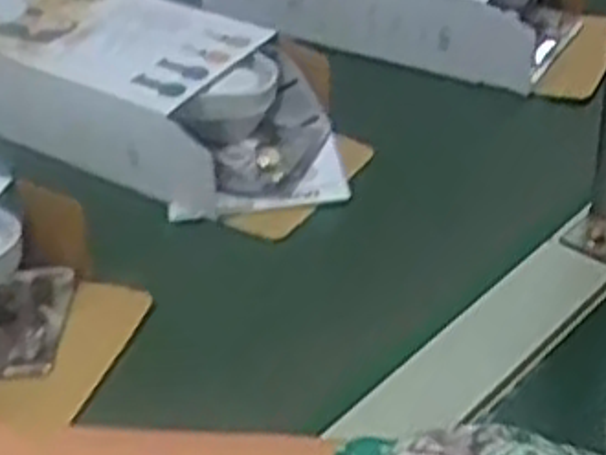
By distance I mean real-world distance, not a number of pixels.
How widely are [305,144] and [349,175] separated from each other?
0.033 m

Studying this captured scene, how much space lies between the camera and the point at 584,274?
0.538 meters

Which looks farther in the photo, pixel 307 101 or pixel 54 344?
pixel 307 101

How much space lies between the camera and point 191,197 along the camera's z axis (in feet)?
1.886

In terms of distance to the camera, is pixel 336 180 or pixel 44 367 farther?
pixel 336 180

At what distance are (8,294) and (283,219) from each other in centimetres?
13.1

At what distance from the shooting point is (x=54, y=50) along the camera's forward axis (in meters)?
0.598

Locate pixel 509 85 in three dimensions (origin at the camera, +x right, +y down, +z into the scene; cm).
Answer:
(10.9, -7.5, 62.6)

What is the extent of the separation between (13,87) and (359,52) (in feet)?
0.611

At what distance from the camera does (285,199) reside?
0.578 meters

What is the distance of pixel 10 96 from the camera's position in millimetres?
604

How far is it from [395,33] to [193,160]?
0.148 m

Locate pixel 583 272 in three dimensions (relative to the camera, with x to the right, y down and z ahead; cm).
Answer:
(12.8, 2.1, 53.9)

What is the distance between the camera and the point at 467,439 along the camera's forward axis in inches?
14.04

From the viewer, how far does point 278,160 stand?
0.591 m

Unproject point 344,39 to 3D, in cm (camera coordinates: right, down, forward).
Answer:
(2.3, -10.5, 66.3)

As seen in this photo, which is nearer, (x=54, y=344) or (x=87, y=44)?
(x=54, y=344)

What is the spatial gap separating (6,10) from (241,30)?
12.3cm

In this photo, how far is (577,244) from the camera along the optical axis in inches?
21.09

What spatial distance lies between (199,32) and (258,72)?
0.131 ft

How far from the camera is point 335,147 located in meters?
0.603
